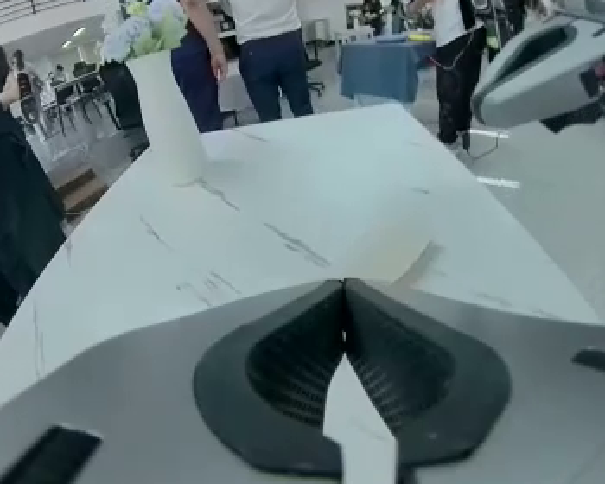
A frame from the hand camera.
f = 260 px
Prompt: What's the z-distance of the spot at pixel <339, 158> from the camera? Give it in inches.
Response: about 17.8 in

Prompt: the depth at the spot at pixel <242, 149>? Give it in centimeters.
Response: about 54.6 cm

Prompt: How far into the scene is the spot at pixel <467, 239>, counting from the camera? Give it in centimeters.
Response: about 27.5 cm

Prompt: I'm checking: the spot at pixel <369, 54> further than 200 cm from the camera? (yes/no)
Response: no

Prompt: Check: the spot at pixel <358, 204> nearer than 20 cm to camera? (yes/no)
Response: no

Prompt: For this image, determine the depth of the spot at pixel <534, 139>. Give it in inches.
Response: about 62.3 in

